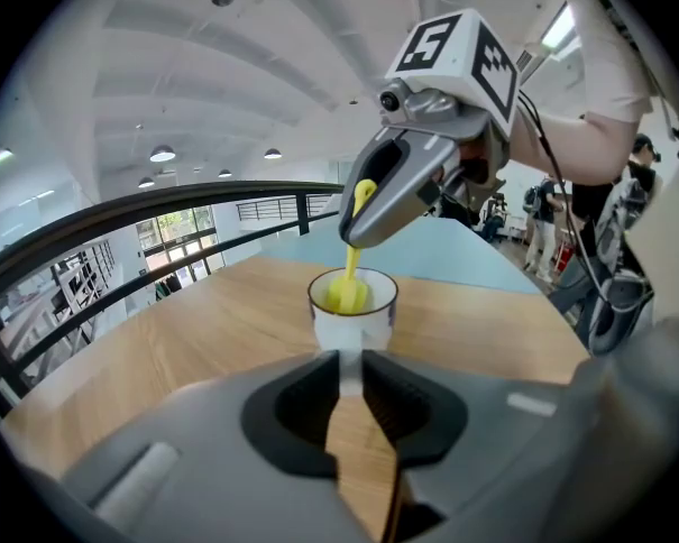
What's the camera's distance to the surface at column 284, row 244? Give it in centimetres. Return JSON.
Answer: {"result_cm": 68.5}
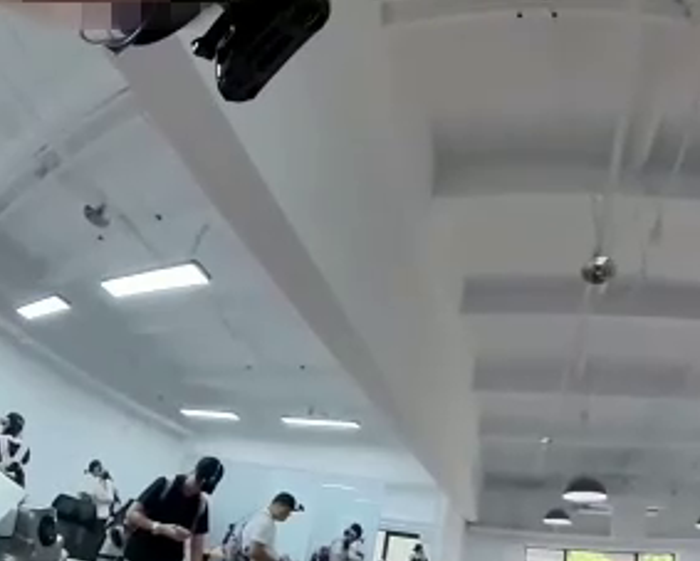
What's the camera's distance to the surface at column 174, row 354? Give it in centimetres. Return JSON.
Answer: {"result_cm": 646.7}
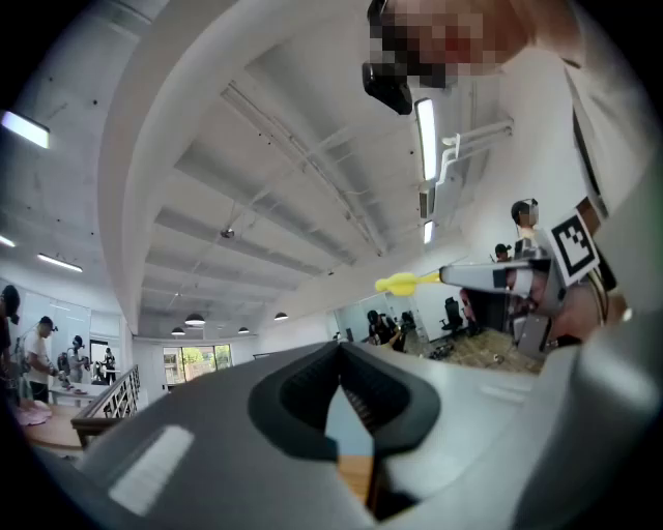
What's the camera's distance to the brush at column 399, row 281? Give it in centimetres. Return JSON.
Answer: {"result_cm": 22.5}
